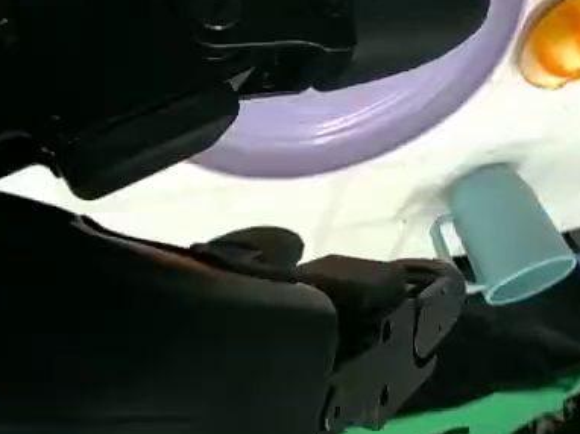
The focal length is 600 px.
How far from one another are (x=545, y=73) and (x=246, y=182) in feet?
0.67

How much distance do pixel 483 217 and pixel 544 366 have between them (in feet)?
1.84

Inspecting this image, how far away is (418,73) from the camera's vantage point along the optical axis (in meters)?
0.34

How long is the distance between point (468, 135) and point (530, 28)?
0.348 ft

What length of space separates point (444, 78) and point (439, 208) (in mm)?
204

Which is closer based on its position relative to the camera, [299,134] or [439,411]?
[299,134]

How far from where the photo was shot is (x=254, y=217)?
44.8 cm

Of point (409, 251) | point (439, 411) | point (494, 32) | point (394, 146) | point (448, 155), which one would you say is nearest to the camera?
point (494, 32)

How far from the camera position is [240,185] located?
40.7 centimetres

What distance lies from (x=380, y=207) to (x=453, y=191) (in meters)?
0.06

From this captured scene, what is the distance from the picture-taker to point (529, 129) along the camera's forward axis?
449mm

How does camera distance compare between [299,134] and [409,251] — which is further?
[409,251]

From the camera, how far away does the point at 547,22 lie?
0.33 metres

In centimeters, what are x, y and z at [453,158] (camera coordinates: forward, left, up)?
(45.4, -12.7, 4.6)

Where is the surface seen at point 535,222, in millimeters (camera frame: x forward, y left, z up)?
(451, -191, -5)

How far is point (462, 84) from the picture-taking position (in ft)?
1.11

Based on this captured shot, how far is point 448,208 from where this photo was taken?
1.742 ft

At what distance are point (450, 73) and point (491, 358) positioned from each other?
2.182ft

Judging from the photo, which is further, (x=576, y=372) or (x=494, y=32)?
(x=576, y=372)

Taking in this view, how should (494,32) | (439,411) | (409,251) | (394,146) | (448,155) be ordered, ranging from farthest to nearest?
(439,411), (409,251), (448,155), (394,146), (494,32)

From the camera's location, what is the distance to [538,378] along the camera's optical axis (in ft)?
2.96

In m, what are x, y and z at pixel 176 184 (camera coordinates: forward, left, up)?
(0.386, 0.071, 0.021)

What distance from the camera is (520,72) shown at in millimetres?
378
